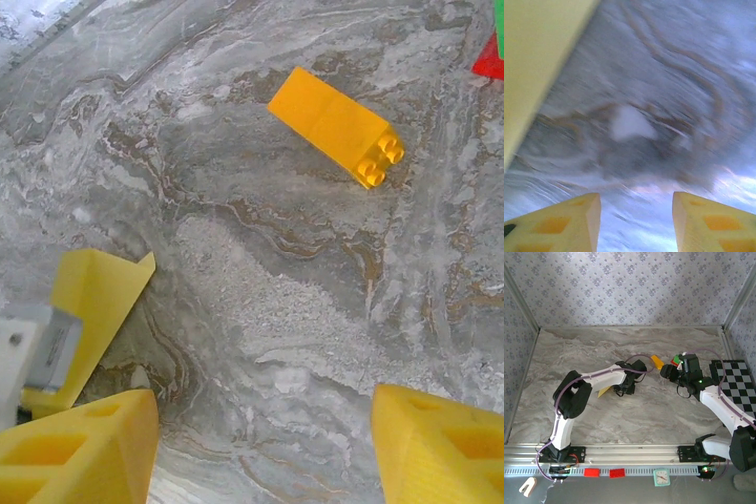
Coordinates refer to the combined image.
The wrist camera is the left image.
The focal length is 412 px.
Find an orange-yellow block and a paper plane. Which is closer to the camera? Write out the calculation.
Orange-yellow block: at (338, 126), depth ≈ 22.6 cm
Paper plane: at (97, 305), depth ≈ 33.8 cm
Compare the depths: 22.6 < 33.8
Answer: orange-yellow block
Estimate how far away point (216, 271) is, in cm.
29.6
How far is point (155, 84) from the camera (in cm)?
37.7
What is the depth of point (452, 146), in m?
0.221
